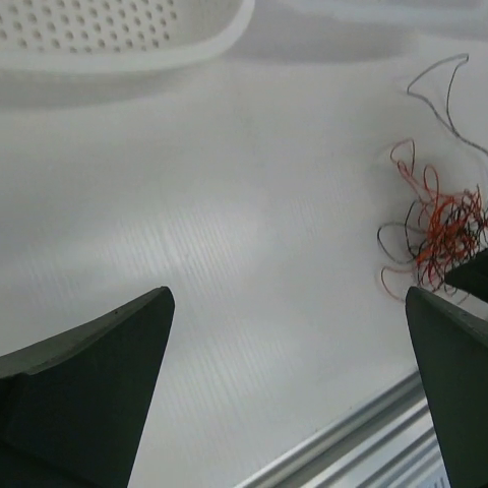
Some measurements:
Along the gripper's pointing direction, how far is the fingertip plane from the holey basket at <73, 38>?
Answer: 24.1 cm
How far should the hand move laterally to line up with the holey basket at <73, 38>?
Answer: 15.8 cm to the left
